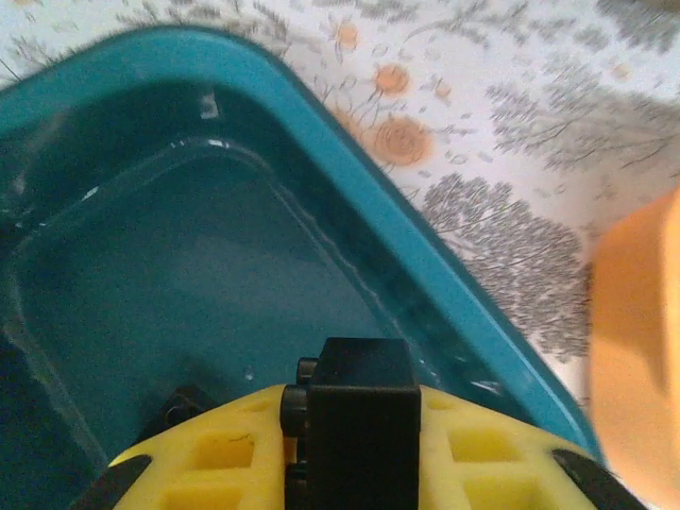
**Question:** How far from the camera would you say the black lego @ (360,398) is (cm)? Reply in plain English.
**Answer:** The black lego @ (360,398) sits 6.4 centimeters from the camera.

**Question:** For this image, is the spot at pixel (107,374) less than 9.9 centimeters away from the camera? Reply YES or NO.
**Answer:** NO.

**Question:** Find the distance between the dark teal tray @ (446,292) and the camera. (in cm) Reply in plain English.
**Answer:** Measured from the camera, the dark teal tray @ (446,292) is 14.8 centimeters away.

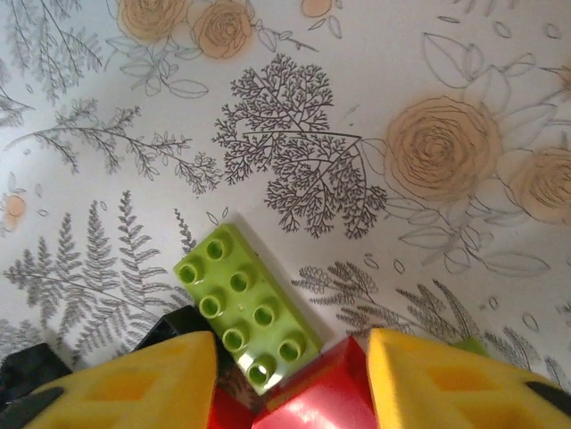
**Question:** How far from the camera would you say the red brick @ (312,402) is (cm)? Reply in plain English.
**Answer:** The red brick @ (312,402) sits 11.0 centimeters from the camera.

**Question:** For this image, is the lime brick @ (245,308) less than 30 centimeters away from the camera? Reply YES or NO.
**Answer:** YES.

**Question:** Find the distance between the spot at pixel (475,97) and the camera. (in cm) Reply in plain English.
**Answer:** Measured from the camera, the spot at pixel (475,97) is 12.7 centimeters away.

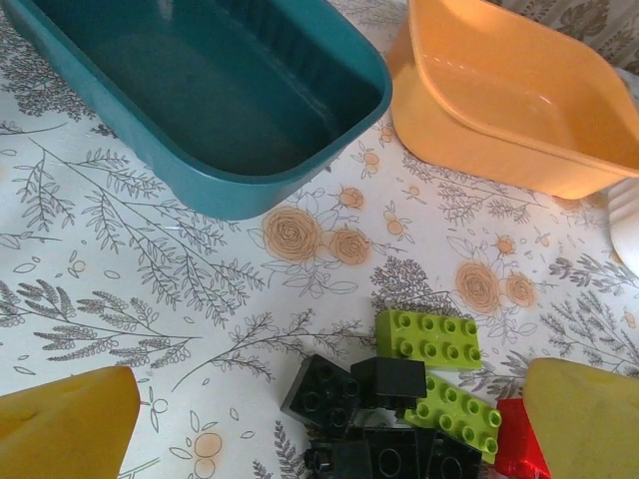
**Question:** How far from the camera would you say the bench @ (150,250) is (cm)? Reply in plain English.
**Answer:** The bench @ (150,250) sits 21.9 centimeters from the camera.

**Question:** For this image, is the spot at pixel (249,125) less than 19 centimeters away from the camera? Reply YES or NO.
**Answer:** NO.

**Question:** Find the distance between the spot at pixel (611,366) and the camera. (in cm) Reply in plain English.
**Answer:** Measured from the camera, the spot at pixel (611,366) is 30.5 centimeters away.

